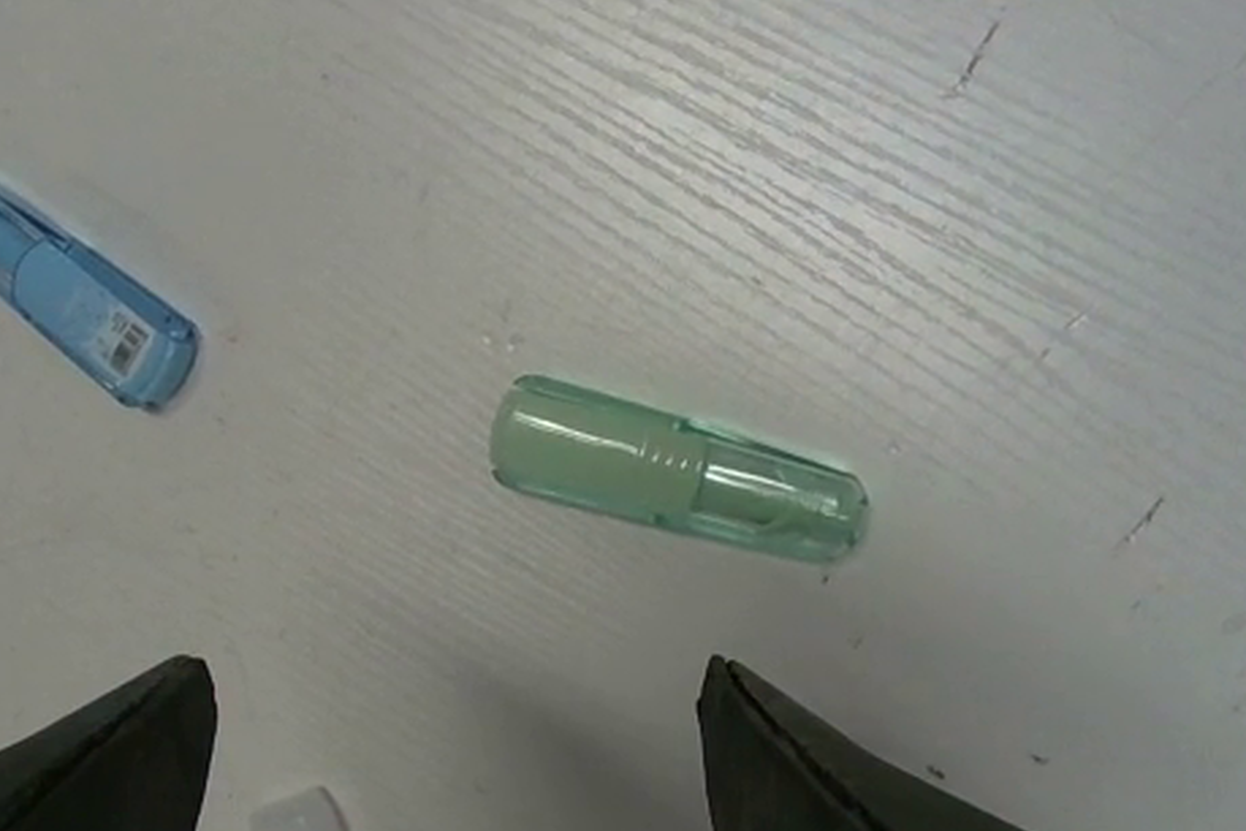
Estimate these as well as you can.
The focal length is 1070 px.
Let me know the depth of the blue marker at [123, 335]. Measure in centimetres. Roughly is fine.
27 cm
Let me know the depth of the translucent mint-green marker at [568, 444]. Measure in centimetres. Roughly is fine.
24 cm
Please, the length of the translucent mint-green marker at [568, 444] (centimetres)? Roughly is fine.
9 cm
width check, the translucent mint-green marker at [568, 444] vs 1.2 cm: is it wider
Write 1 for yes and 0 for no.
1
